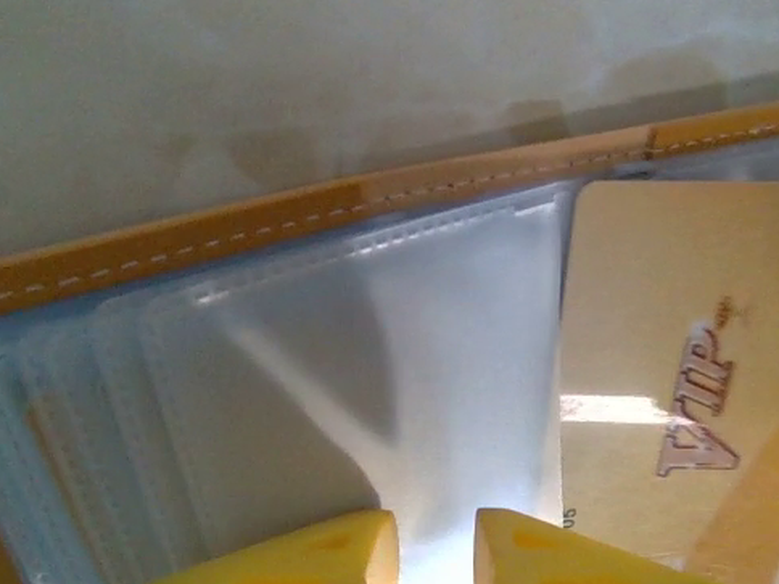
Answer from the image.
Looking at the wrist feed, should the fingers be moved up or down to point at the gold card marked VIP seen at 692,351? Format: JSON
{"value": "up"}

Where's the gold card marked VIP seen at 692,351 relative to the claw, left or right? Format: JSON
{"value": "right"}

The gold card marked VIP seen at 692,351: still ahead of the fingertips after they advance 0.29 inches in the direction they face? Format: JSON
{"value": true}

